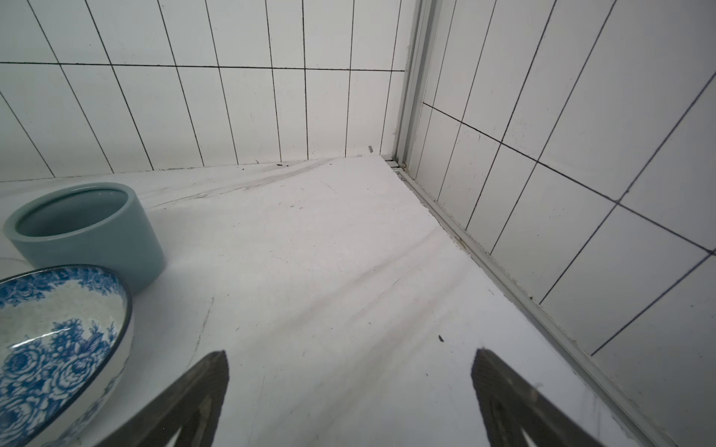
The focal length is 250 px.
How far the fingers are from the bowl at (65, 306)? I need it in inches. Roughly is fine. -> 9 in
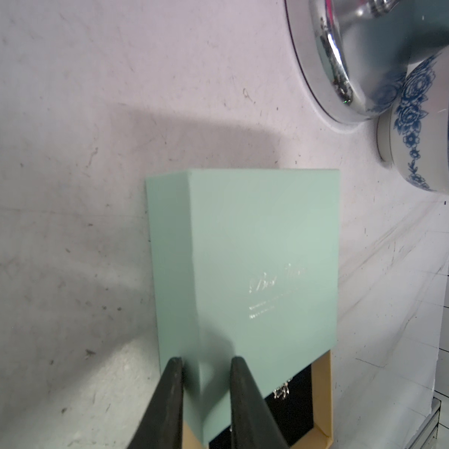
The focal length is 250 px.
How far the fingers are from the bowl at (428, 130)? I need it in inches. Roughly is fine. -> 9 in
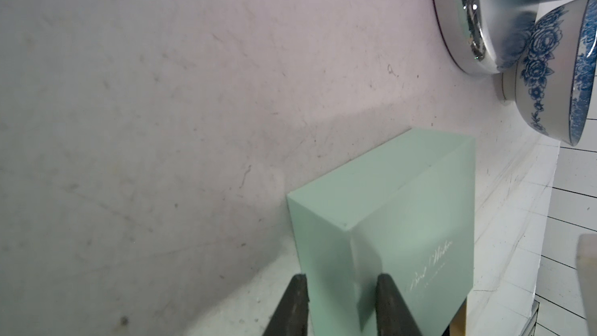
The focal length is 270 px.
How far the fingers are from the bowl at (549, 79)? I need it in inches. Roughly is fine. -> 9 in
